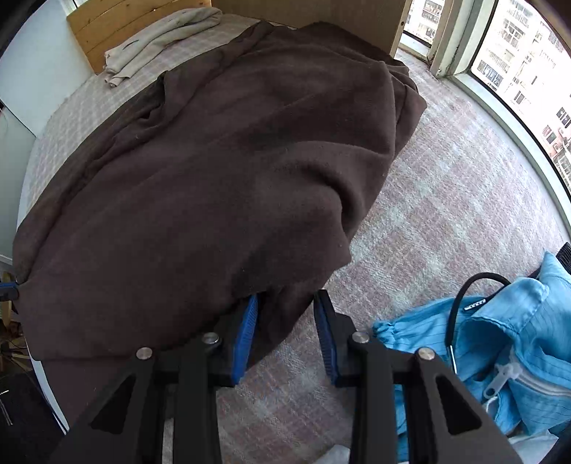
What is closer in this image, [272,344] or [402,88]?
[272,344]

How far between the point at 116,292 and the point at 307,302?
0.12 metres

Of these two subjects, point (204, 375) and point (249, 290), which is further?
point (249, 290)

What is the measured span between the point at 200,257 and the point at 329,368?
83mm

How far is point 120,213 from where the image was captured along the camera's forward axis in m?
0.14

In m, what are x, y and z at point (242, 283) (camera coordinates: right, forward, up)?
(-0.021, 0.109, -0.026)

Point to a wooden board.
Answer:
(112,21)

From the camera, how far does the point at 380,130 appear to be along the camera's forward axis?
130mm

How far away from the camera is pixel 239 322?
0.09 m

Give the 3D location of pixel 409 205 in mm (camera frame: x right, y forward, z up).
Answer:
(79, 128, 17)

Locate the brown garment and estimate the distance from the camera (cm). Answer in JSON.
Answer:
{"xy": [218, 168], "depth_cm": 13.5}

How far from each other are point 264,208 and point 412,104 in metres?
0.16

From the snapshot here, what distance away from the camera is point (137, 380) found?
0.05 meters

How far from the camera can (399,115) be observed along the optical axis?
0.15 metres

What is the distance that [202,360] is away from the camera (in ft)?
0.20

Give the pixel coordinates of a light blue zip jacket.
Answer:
[503, 340]

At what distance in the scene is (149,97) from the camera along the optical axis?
17.5 centimetres

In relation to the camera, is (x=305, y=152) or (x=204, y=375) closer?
(x=204, y=375)

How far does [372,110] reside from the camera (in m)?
0.13
